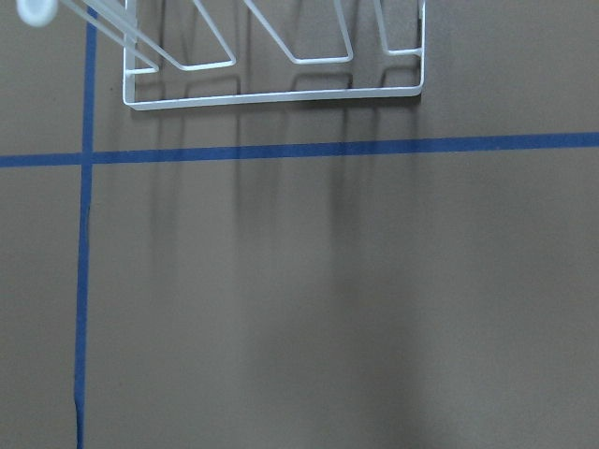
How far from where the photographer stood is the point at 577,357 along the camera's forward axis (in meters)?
0.287

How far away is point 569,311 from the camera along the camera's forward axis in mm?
289

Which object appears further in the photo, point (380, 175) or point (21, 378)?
point (21, 378)

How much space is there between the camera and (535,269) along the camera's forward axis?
29.4 centimetres

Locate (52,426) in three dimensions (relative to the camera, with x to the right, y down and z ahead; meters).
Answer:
(-0.205, 0.168, 0.356)

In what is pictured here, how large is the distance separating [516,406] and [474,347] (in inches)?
1.84

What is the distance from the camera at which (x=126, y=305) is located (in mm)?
348

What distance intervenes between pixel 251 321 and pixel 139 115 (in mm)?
188

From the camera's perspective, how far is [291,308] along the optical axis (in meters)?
0.323

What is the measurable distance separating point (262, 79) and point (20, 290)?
270mm

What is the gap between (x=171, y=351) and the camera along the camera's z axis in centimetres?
34.0

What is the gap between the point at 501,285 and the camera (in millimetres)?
297

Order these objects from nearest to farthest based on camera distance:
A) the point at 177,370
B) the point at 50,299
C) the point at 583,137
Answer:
the point at 583,137 → the point at 177,370 → the point at 50,299

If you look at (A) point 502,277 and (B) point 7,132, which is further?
(B) point 7,132

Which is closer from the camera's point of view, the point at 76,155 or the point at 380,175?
the point at 380,175

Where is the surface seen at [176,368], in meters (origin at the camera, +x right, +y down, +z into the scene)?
(-0.097, 0.114, 0.338)

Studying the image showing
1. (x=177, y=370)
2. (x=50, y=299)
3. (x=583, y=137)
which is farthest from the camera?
(x=50, y=299)

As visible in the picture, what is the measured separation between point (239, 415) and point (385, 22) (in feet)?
1.027

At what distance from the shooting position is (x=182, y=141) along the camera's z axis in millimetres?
344

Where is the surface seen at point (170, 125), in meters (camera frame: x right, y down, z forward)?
(-0.104, -0.078, 0.346)

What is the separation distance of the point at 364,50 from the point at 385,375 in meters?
0.237

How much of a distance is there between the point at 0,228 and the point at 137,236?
0.130m

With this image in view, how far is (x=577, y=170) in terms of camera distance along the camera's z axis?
291 mm
